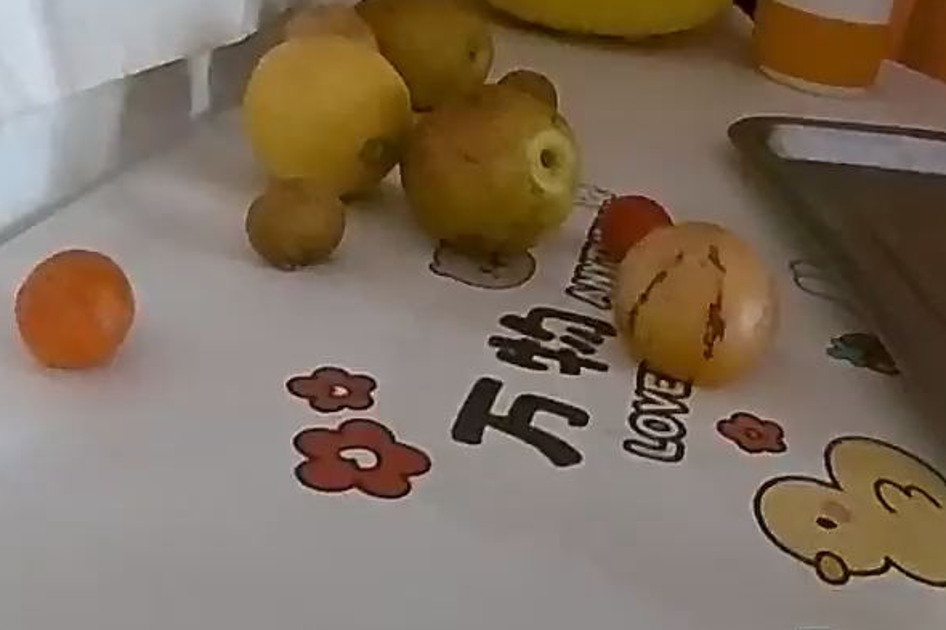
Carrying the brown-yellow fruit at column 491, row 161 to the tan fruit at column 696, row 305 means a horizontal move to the right in the frame.
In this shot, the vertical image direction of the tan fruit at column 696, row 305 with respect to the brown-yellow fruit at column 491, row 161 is down.
